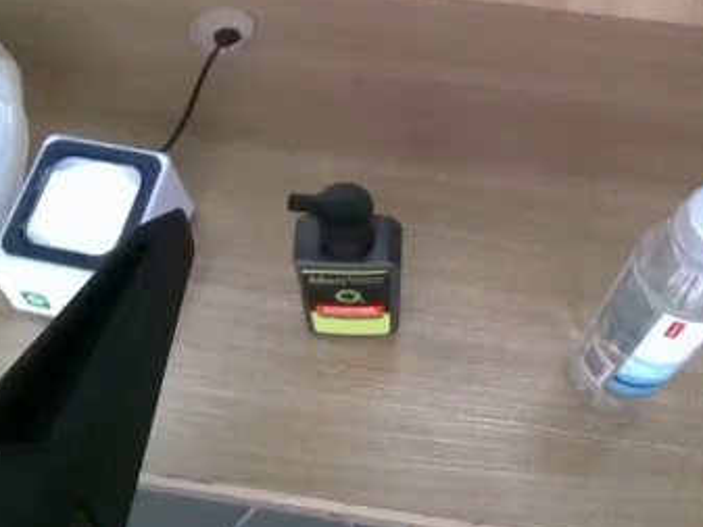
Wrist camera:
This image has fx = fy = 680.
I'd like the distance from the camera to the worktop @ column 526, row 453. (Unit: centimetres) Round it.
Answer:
44 cm
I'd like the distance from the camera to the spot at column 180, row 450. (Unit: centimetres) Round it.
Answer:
45 cm
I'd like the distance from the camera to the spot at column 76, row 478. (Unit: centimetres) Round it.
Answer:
8 cm
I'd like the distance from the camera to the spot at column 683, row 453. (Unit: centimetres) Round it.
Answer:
44 cm
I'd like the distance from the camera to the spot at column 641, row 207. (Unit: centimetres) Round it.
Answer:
55 cm
